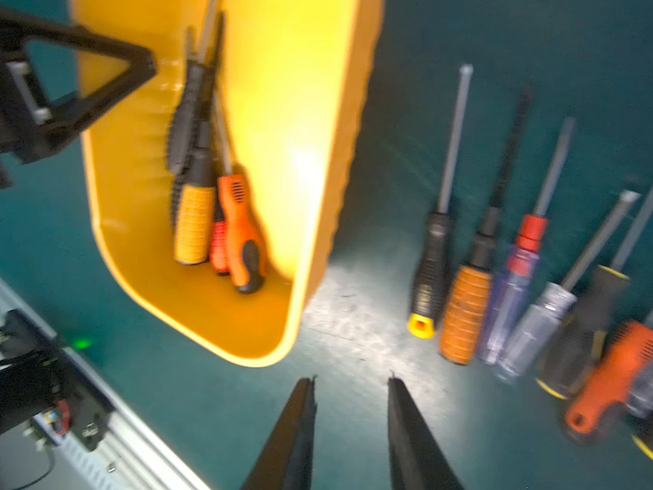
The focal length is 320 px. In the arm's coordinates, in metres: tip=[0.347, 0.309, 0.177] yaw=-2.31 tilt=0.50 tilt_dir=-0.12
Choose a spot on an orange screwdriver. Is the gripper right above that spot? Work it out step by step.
Orange screwdriver: pixel (245, 244)
Spot straight below the gripper: (405, 287)
Error right in the picture ≈ -0.112 m
Error up in the picture ≈ 0.033 m
Picture right, in the arm's axes = (cos(yaw), sin(yaw)) = (cos(-2.31), sin(-2.31)) = (-0.674, -0.739)
Picture up, in the arm's axes = (-sin(yaw), cos(yaw)) = (0.739, -0.674)
Move = error right × picture right + error up × picture up = -0.112 × (-0.674, -0.739) + 0.033 × (0.739, -0.674) = (0.100, 0.061) m
Target = tip + move = (0.347, 0.309) + (0.100, 0.061) = (0.447, 0.370) m
Length of the move = √(0.100² + 0.061²) = 0.117 m
Lined up (within 0.02 m)? 0.117 ≥ 0.02, so no
